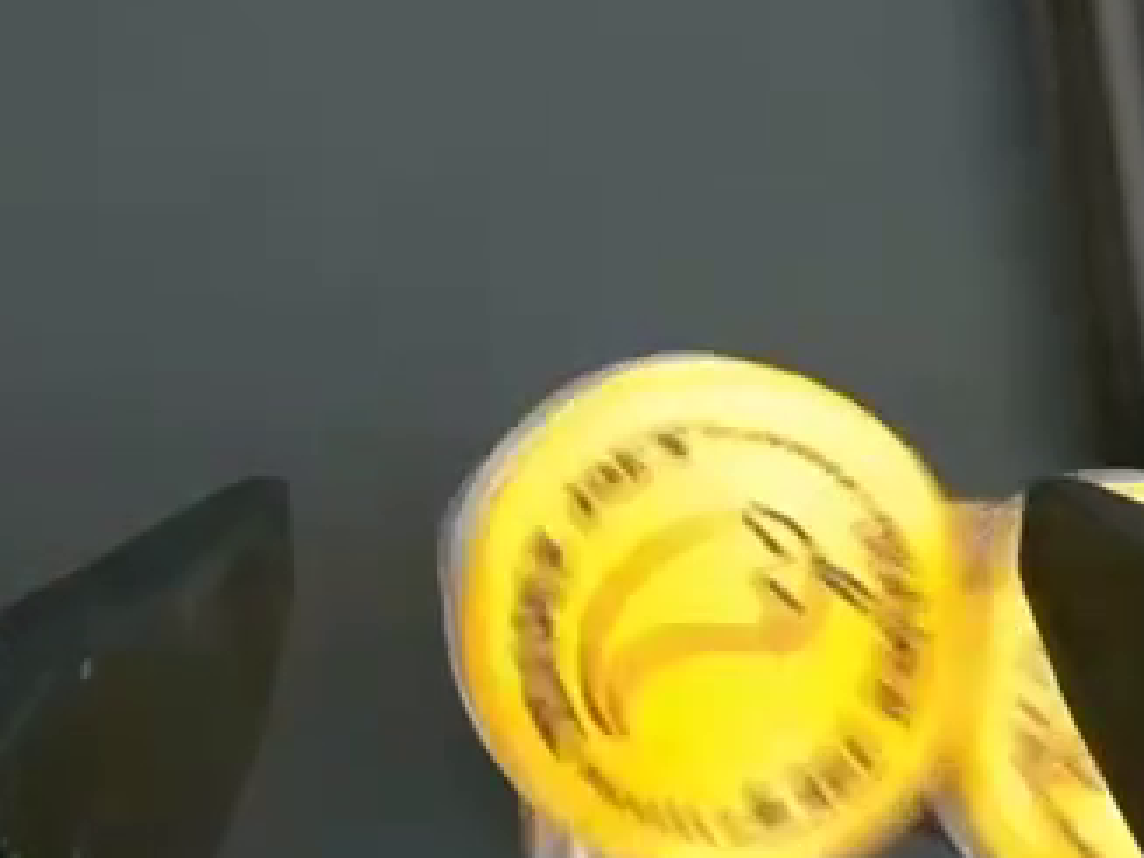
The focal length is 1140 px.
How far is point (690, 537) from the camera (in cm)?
10.5
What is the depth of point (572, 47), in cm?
22.7
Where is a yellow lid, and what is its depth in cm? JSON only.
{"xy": [704, 569], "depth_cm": 10.5}
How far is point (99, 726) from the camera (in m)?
0.07
